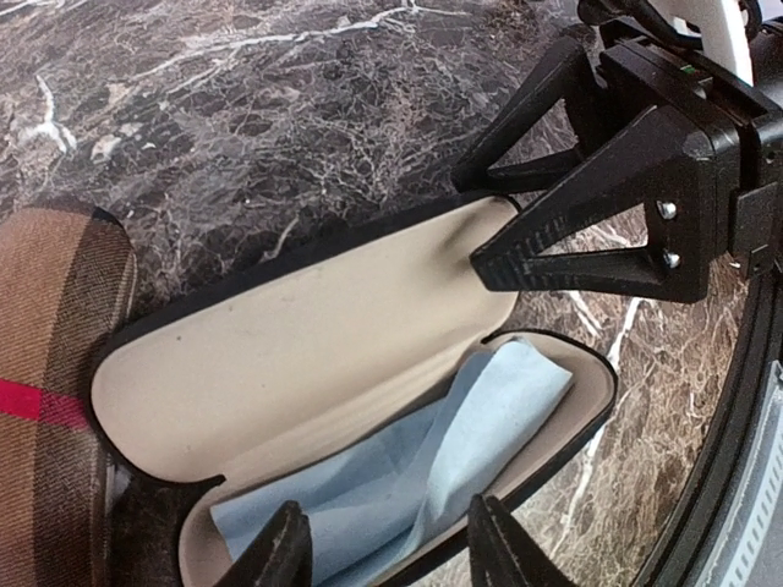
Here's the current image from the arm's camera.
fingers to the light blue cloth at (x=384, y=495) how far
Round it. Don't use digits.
Three centimetres
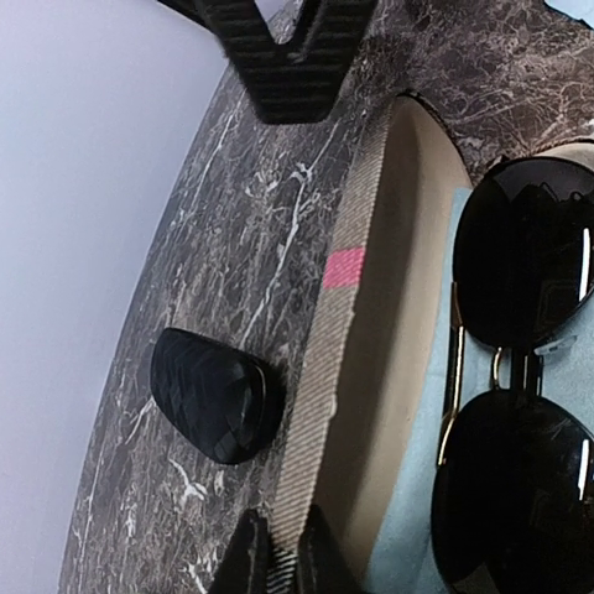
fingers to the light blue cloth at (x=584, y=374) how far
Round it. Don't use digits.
Nine centimetres
